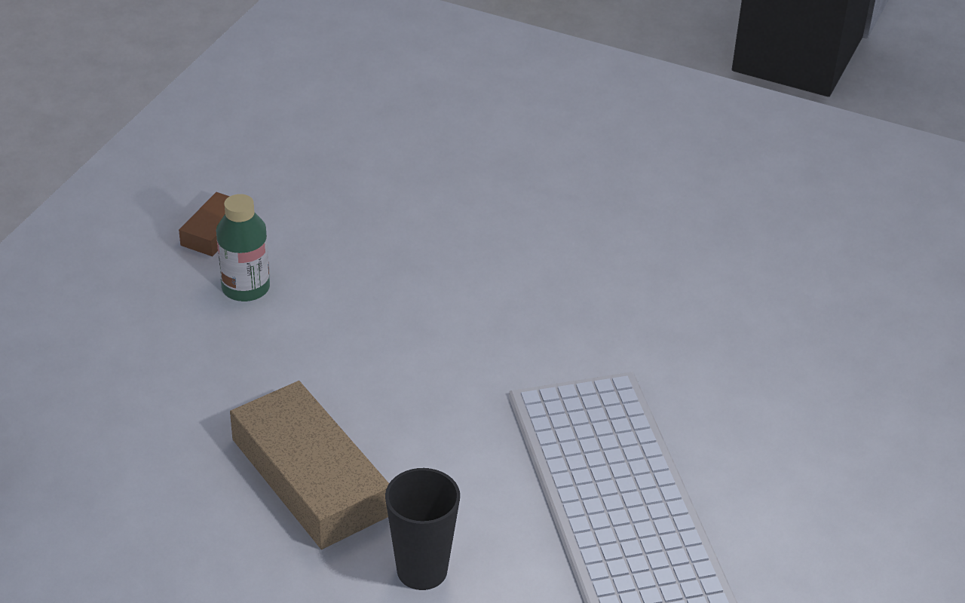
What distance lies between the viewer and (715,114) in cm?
214.5

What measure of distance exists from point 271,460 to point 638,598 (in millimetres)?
362

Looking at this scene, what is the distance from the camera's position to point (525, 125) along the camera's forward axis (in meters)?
2.12

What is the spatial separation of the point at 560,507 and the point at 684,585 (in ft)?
0.47

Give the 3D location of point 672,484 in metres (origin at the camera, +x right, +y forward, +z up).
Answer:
(0.180, 1.663, -0.173)

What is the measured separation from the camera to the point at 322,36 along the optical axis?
7.383ft

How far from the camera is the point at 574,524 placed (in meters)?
1.62

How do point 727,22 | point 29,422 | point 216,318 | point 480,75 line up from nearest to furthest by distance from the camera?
point 29,422 < point 216,318 < point 480,75 < point 727,22

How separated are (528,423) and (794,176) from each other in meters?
0.53

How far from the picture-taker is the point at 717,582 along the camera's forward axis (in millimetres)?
1572

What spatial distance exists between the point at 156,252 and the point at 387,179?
0.28 m

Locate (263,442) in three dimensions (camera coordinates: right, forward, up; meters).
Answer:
(-0.206, 1.653, -0.132)

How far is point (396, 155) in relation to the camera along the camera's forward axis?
2.06m

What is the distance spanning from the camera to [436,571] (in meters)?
1.56

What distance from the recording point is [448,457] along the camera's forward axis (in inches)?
66.97

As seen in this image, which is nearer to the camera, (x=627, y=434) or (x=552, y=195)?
(x=627, y=434)

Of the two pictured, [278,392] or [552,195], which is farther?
[552,195]
